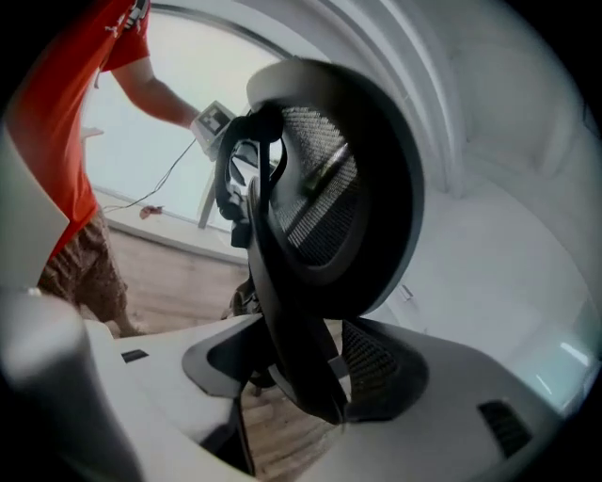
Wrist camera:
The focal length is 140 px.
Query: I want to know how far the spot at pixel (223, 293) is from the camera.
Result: 104.8cm.
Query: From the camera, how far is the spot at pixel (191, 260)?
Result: 105.5cm.
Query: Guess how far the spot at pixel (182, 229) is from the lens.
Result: 112.1cm.
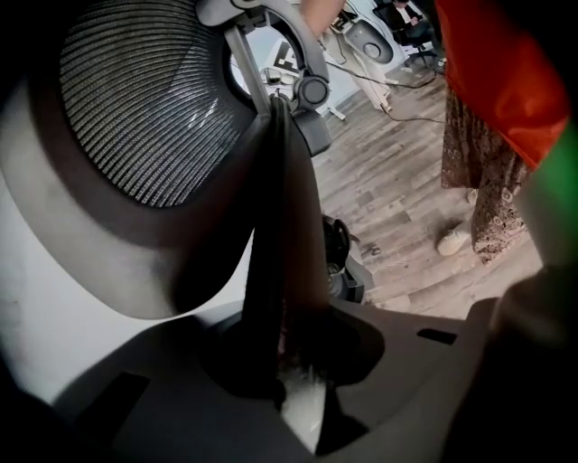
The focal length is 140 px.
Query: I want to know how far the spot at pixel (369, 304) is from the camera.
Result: 77.2cm.
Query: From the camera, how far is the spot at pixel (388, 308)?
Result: 67.4cm.
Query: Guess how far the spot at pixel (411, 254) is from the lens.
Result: 68.0cm.
